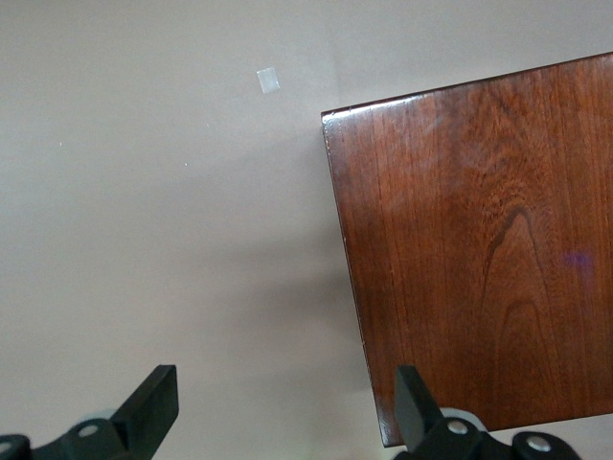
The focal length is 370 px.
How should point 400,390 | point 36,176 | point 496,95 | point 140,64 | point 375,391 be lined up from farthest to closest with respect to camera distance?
point 36,176 → point 140,64 → point 375,391 → point 496,95 → point 400,390

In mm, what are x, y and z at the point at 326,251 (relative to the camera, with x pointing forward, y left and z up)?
(557, -25, -26)

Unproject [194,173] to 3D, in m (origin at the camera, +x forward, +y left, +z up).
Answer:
(0.537, 0.166, 0.087)

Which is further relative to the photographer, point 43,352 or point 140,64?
point 43,352

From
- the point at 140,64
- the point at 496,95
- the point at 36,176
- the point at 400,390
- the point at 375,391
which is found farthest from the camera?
the point at 36,176

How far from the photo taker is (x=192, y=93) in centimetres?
51.3

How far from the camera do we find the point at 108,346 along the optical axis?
1.966 feet

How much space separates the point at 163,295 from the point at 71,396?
251mm

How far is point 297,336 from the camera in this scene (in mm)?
588

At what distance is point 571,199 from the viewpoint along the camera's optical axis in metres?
0.325

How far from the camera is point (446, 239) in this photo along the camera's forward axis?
0.335m

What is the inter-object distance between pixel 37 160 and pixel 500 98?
603 millimetres

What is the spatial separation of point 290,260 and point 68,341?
391mm

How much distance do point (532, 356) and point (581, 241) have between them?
11.9 cm

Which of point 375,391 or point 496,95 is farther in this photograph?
point 375,391

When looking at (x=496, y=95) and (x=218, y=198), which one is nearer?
(x=496, y=95)

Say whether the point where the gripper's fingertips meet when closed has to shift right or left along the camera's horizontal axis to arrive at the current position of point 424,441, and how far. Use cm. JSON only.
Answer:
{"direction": "right", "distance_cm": 4.2}

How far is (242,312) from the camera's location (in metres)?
0.581

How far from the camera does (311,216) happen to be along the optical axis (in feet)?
1.791

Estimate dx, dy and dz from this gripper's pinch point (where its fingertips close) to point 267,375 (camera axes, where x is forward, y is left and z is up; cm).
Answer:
(43.9, 5.8, -16.7)

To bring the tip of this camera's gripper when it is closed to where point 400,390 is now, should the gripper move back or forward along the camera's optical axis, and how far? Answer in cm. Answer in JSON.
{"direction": "back", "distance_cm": 2.3}

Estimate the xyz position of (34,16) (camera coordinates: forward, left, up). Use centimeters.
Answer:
(49.6, 37.0, 29.2)

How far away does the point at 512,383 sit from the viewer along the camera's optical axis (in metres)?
0.365

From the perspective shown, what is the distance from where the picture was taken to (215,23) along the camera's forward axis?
19.40 inches

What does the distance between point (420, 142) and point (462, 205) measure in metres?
0.068

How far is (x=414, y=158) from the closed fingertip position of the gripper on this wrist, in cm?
22.6

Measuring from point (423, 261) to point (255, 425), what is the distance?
45.7cm
